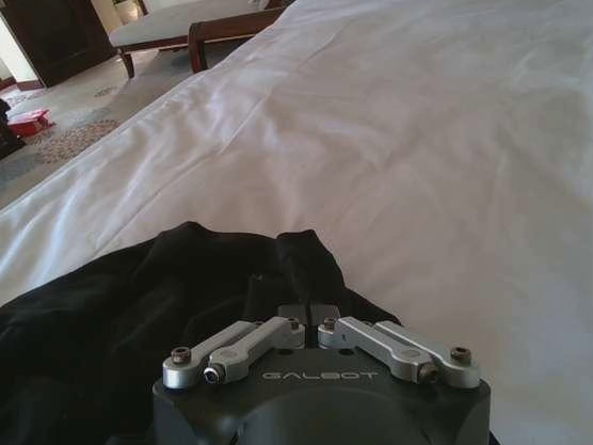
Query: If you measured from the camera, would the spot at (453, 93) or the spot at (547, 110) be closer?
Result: the spot at (547, 110)
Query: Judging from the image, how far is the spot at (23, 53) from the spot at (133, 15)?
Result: 156.7 cm
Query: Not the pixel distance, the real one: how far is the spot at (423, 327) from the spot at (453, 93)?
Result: 32.8 cm
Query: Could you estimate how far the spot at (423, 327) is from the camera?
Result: 26.6 cm
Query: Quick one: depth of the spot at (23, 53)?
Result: 388.0 cm
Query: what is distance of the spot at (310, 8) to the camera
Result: 103.2 cm
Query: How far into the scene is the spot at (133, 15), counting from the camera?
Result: 498.8 cm
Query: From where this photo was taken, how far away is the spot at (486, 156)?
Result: 38.2 cm
